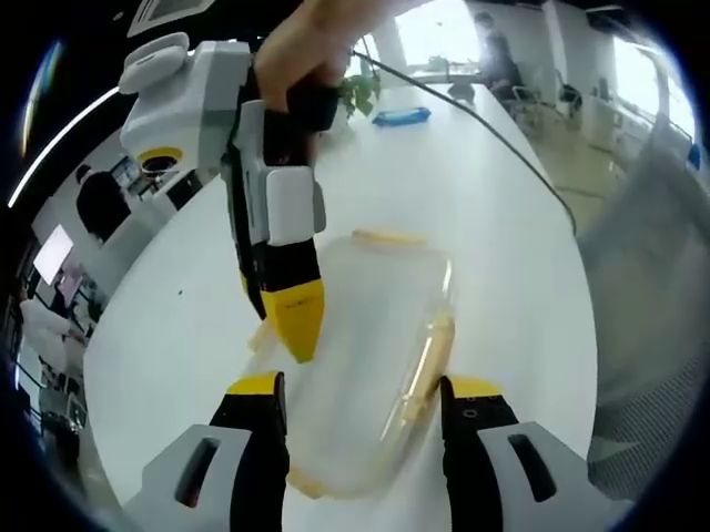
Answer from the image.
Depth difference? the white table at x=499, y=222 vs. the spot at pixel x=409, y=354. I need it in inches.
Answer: 2.6
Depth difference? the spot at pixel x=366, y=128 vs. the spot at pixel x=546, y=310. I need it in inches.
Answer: 19.5
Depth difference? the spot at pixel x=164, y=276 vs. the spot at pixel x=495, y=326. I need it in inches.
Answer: 9.7
